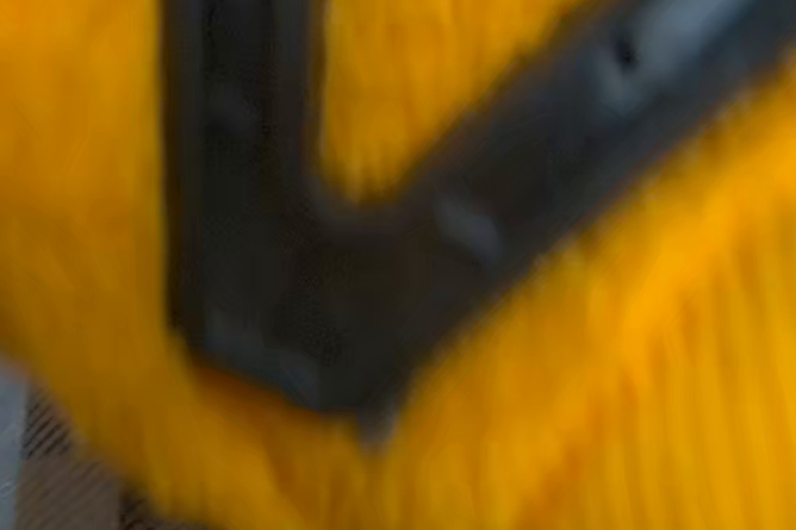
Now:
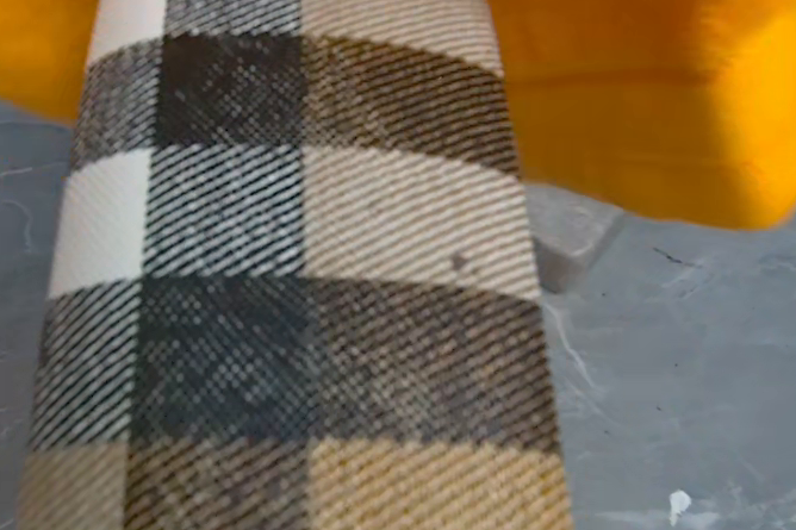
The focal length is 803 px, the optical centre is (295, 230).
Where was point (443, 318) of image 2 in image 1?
moved
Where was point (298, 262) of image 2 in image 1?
moved
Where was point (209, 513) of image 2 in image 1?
moved
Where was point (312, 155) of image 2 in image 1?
moved
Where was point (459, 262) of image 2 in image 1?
moved
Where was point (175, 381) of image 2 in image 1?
moved
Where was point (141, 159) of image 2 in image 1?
moved
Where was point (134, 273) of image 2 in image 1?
moved
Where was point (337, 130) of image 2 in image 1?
moved
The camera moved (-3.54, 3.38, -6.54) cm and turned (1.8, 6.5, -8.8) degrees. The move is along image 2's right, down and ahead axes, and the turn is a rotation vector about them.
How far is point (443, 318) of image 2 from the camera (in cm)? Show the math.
Match in image 1: it moved, so can't triangulate
Depth: about 8.3 cm
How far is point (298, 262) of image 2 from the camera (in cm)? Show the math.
Match in image 1: it moved, so can't triangulate
Depth: about 8.4 cm
